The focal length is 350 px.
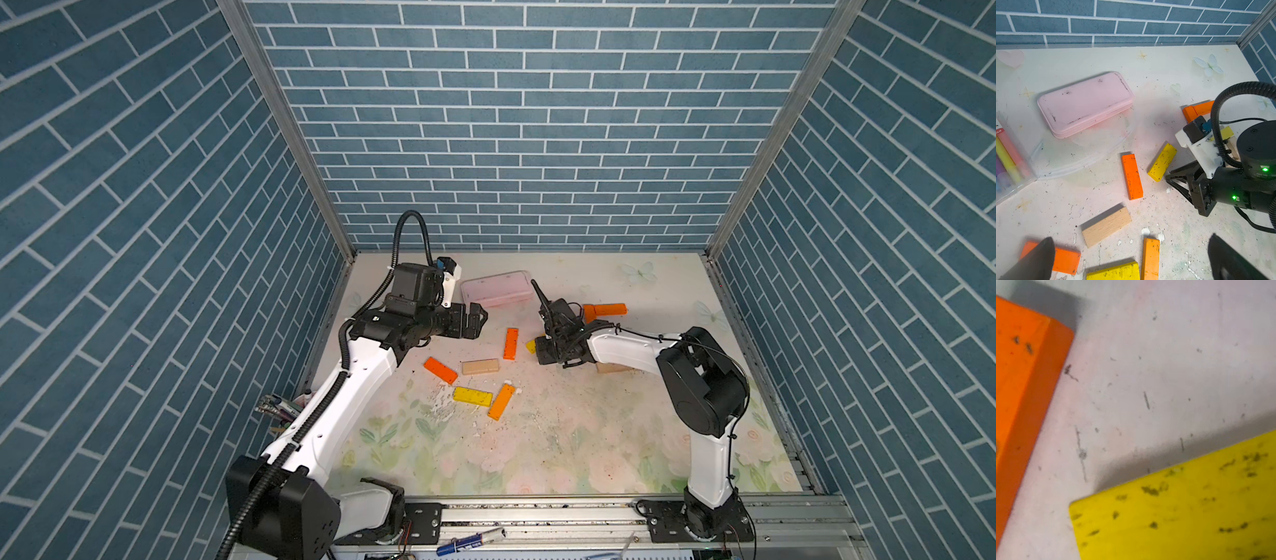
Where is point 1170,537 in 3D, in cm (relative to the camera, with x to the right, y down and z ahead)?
(1.0, 2.9, 9.2)

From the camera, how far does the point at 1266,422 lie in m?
0.098

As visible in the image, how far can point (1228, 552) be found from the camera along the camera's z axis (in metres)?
0.087

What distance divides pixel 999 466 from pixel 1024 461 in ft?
0.035

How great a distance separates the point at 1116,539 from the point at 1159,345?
5.5 centimetres

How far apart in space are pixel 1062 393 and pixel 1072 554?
4.9 cm

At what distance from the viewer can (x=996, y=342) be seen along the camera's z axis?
0.377 ft

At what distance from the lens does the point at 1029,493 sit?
124mm

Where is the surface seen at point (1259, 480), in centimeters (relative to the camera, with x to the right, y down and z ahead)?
(3.2, 1.5, 8.6)

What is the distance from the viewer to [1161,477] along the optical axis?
0.307ft

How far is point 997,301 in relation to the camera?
0.380 ft

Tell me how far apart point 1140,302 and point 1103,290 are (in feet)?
0.046

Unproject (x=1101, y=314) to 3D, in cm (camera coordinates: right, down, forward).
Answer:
(-1.0, -3.2, 12.0)

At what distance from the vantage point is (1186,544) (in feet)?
0.296

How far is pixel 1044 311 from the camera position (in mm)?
128

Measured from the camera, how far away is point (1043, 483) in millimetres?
122

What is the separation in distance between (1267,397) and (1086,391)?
0.058 meters

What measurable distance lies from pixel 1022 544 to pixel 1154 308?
0.278 ft
